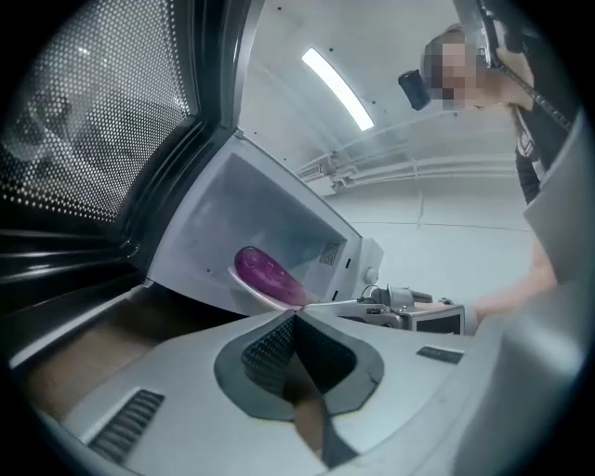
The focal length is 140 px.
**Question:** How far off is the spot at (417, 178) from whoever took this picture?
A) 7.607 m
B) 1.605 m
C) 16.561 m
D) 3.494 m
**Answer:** B

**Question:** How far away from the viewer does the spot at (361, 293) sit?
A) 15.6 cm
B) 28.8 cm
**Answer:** B

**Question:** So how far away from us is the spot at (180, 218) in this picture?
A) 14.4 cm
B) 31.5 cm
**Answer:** A

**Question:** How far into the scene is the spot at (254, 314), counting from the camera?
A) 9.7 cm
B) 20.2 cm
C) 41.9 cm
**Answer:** B

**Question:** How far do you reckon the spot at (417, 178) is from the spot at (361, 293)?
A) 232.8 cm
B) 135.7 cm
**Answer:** A

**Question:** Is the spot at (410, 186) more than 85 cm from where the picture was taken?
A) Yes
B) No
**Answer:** A

